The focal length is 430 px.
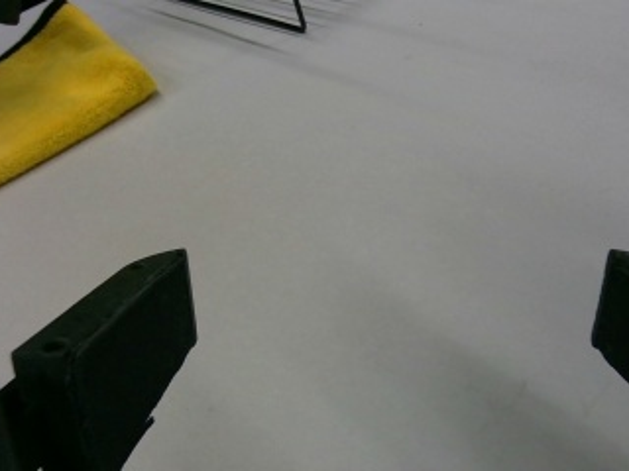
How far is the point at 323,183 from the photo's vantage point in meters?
0.213

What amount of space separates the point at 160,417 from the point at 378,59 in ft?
0.766

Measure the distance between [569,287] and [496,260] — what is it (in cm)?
2.8

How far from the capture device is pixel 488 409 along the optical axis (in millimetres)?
131

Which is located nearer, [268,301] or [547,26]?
[268,301]

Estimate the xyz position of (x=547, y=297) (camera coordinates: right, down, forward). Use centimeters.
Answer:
(8.5, 2.3, 14.8)

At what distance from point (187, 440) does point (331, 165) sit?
138mm

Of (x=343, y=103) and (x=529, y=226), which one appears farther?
(x=343, y=103)

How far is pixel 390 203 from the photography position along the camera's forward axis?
0.195 meters

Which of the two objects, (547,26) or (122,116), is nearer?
(547,26)

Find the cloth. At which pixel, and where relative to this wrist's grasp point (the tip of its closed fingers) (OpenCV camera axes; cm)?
(14,108), offset (-22.7, -9.7, 20.4)

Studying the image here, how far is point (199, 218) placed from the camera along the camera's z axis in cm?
21.8

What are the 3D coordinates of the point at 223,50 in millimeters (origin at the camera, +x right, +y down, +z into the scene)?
(-69, -141, 331)

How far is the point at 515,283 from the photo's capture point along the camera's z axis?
0.154 meters

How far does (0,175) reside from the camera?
0.278 m

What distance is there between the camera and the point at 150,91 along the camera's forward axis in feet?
0.990

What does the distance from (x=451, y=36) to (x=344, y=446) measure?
252 mm

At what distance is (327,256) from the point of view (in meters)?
0.185
